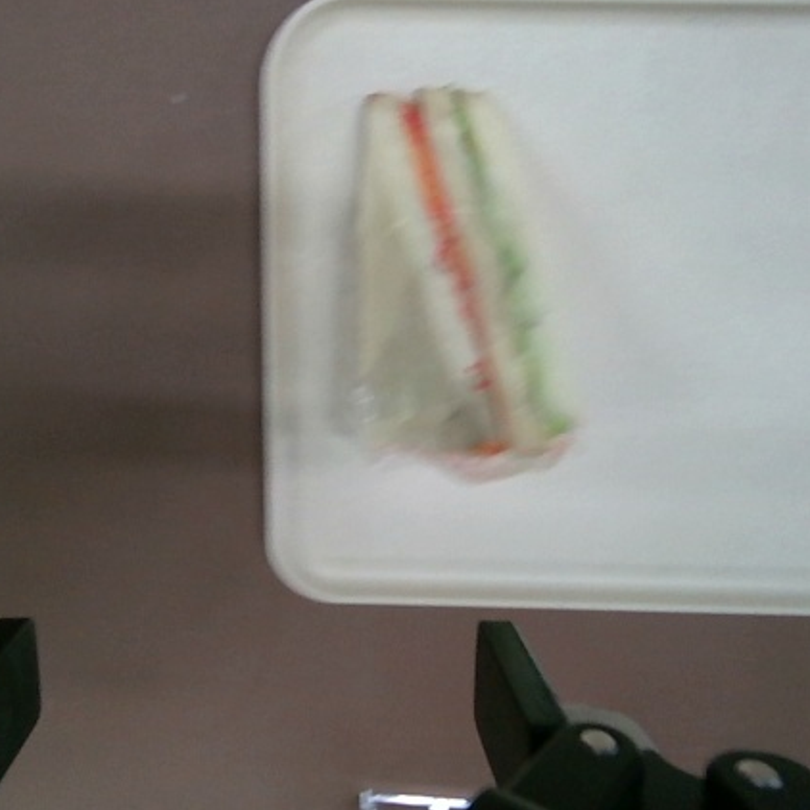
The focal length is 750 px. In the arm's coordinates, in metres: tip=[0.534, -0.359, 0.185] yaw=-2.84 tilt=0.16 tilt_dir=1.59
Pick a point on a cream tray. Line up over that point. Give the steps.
Cream tray: at (736, 208)
Going straight down, the gripper lands at: (306, 379)
Gap right in the image ≈ 0.178 m
Gap up in the image ≈ 0.073 m
Image right, in the arm's axes = (cos(yaw), sin(yaw)) = (cos(-2.84), sin(-2.84)) = (-0.955, -0.297)
Image up, in the arm's axes = (-sin(yaw), cos(yaw)) = (0.297, -0.955)
Move = gap right × image right + gap up × image up = 0.178 × (-0.955, -0.297) + 0.073 × (0.297, -0.955) = (-0.148, -0.123) m
New position = tip + move = (0.534, -0.359) + (-0.148, -0.123) = (0.386, -0.482) m
Length of the move = √((-0.148)² + (-0.123)²) = 0.192 m
Lined up before moving (within 0.02 m)? 0.192 ≥ 0.02, so no
